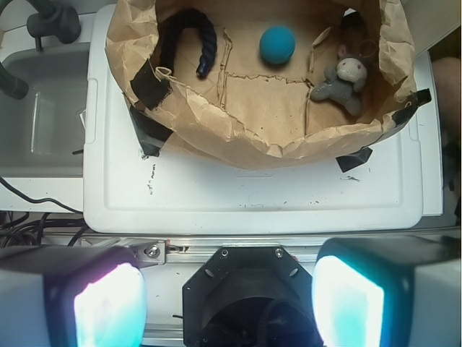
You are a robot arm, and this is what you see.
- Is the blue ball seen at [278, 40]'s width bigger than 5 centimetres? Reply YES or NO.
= NO
